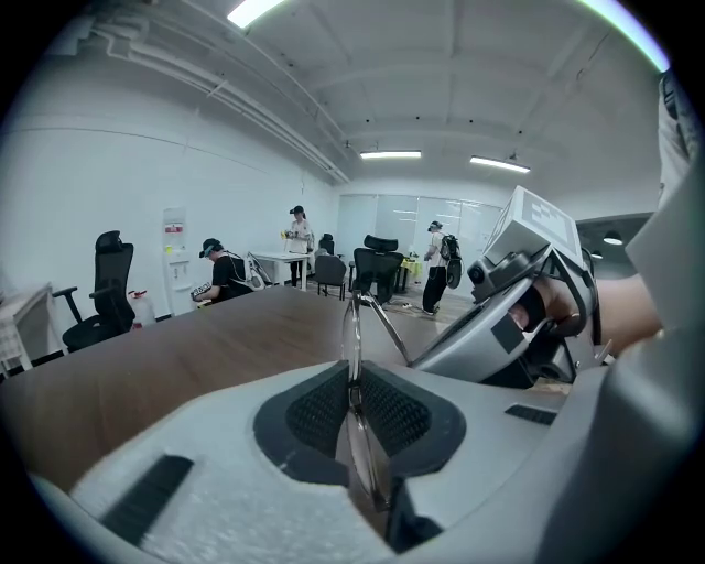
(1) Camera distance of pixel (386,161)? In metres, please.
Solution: 3.836 m.
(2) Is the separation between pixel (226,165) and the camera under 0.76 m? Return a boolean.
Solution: False
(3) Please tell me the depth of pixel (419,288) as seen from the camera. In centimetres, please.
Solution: 403.0 cm.
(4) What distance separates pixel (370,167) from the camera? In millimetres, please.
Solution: 4009 mm.
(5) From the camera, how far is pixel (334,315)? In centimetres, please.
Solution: 60.6 cm.
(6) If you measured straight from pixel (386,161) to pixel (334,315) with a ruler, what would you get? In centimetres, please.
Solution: 468.7 cm.
